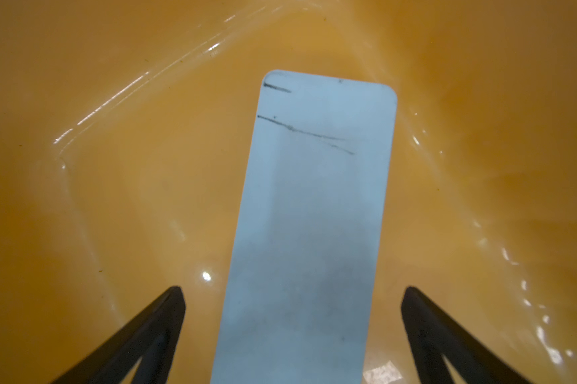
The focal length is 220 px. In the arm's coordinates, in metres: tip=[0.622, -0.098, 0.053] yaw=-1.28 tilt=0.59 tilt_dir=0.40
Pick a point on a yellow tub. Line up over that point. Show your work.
Yellow tub: at (121, 74)
Going straight down, the gripper lands at: (298, 283)
Offset right in the image ≈ -0.099 m
Offset up in the image ≈ 0.106 m
Image right, in the arm's axes = (cos(yaw), sin(yaw)) = (cos(-1.28), sin(-1.28)) = (0.287, -0.958)
Image up, in the arm's axes = (-sin(yaw), cos(yaw)) = (0.958, 0.287)
Move = offset right × image right + offset up × image up = -0.099 × (0.287, -0.958) + 0.106 × (0.958, 0.287) = (0.073, 0.125) m
Goal = tip + move = (0.622, -0.098) + (0.073, 0.125) = (0.695, 0.027) m
Length of the move = √(0.073² + 0.125²) = 0.145 m
Lined up to begin with (within 0.02 m)? 0.145 ≥ 0.02, so no
